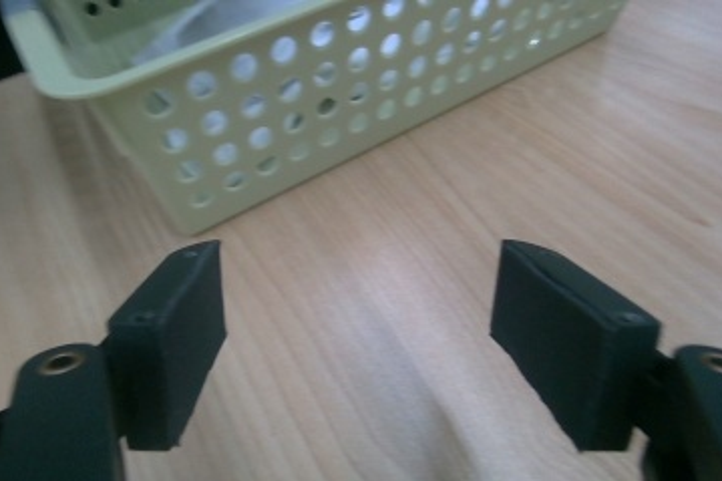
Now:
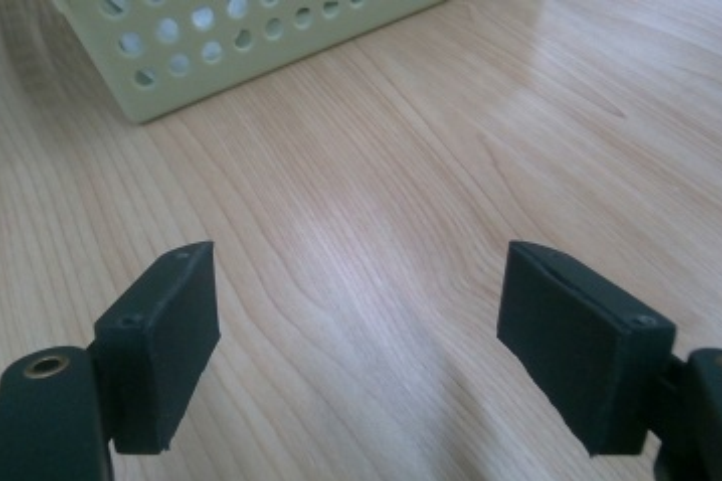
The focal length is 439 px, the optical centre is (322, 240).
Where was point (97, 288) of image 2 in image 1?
hidden
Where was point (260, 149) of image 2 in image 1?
[318, 266]
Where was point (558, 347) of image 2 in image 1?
on the gripper
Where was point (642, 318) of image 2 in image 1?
on the gripper
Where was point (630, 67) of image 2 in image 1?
[706, 163]
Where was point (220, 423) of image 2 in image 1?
out of view
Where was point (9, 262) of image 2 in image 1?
hidden
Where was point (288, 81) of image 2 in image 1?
[341, 183]
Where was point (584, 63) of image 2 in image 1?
[654, 159]
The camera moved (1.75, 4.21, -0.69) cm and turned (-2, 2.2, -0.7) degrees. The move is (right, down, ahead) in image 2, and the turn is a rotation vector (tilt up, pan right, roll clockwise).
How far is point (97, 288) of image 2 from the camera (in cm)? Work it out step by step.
Match in image 1: hidden, so can't triangulate
Depth by eye ~ 15.1 cm
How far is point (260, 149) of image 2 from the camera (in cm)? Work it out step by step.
Match in image 1: (318, 266)
Lens distortion: small
Without the rotation = (318, 266) rotated by (2, -2.2, 0.7) degrees = (301, 251)
Disparity in y = 251 - 149 = 102 px
Pixels from centre = 251 - 240 = 11 px
Depth = (focal length * move down - pixels from centre * move ahead) / disparity = (439 * 4.21 - 11 * (-0.69)) / 102 = (1848.19 - (-7.59)) / 102 = 1855.78 / 102 = 18.2 cm
